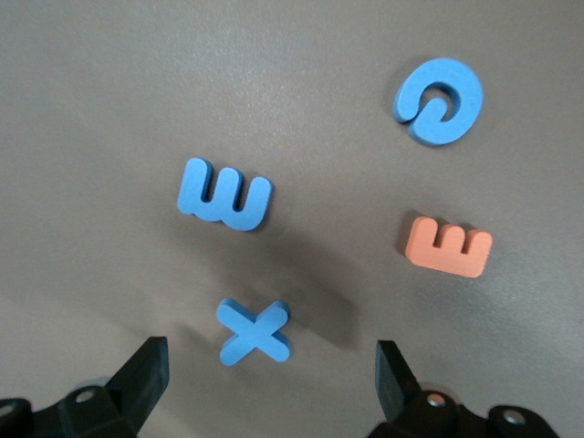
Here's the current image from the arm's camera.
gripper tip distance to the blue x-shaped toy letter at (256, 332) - 0.017m
